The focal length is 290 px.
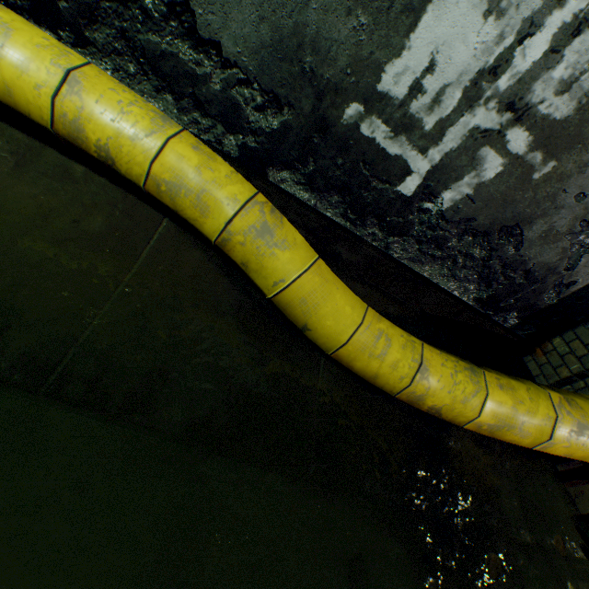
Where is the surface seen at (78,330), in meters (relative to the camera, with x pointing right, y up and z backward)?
(-0.98, -0.16, -1.33)

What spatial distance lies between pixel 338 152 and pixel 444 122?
605 millimetres

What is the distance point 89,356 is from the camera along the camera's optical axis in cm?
130

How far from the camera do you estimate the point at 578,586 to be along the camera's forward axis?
2166 mm

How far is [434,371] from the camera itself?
173 centimetres

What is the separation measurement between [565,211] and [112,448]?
2.91 m

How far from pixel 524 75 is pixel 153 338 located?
230 centimetres

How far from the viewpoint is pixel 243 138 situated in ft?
6.01

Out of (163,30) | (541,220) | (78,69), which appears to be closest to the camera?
(78,69)

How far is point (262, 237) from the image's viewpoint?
159cm

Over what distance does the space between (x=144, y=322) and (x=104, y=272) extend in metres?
0.34

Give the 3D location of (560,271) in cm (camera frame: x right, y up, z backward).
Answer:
(203, 17, -225)

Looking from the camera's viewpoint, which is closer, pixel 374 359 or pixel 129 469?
pixel 129 469

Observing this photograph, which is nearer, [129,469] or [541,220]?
[129,469]

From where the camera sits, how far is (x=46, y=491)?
1.08 m

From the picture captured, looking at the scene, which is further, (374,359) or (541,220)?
(541,220)

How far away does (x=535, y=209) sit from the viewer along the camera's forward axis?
76.7 inches

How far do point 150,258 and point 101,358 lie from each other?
61 cm

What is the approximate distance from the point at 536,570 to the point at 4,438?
3.24 metres

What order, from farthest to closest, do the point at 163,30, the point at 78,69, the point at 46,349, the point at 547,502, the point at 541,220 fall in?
the point at 547,502 → the point at 541,220 → the point at 163,30 → the point at 78,69 → the point at 46,349

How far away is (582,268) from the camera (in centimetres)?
221

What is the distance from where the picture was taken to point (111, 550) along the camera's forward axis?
1.07 m

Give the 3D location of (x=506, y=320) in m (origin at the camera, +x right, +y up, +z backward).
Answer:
(1.90, -0.24, -2.64)
